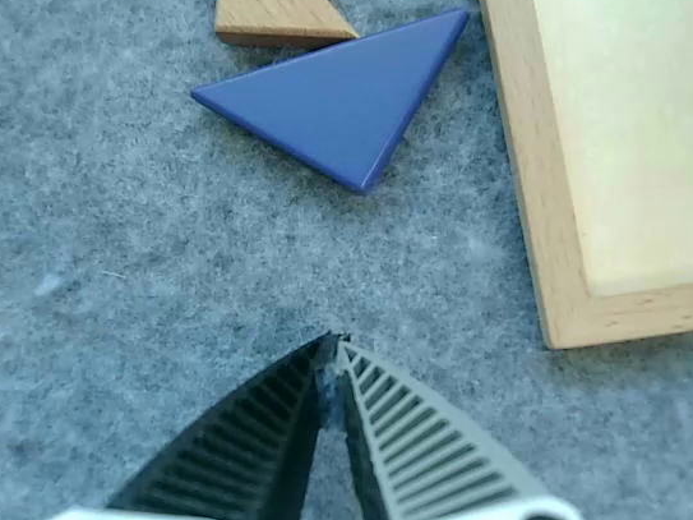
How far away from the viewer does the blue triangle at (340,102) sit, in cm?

12.8

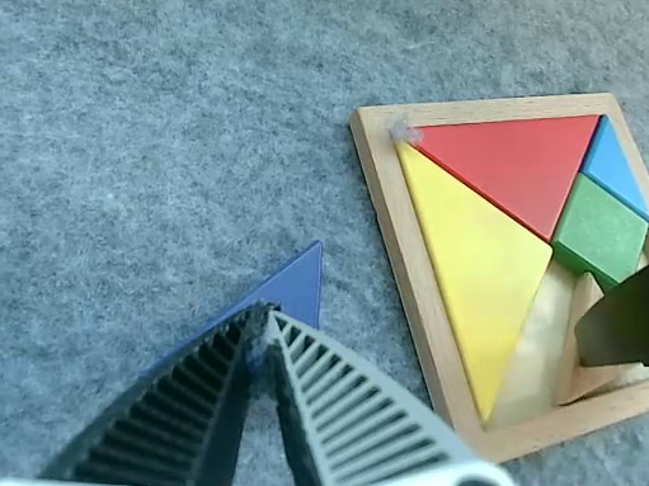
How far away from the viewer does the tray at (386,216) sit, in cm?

18.5

